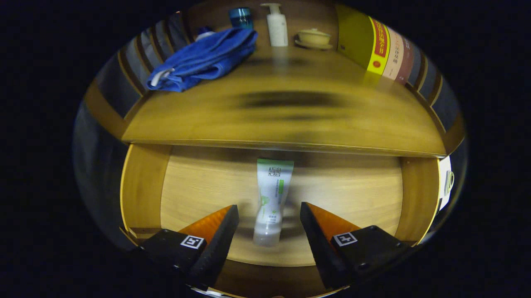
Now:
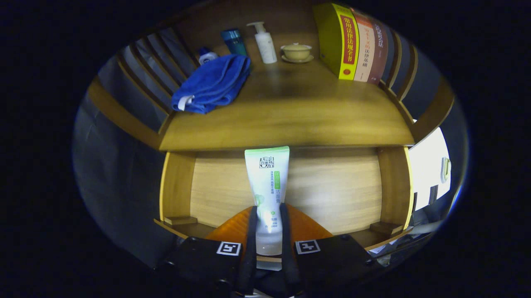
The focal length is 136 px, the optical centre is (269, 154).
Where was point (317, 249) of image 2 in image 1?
on the gripper
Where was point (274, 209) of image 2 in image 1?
moved
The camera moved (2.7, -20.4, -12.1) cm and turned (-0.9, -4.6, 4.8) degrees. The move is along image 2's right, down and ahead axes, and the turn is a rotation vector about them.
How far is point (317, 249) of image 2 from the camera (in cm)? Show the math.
Same point in image 1: it moves with the camera, so can't triangulate
Depth ≈ 5.4 cm
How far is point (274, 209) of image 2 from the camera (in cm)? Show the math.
Same point in image 1: it moved, so can't triangulate
Depth ≈ 12.4 cm
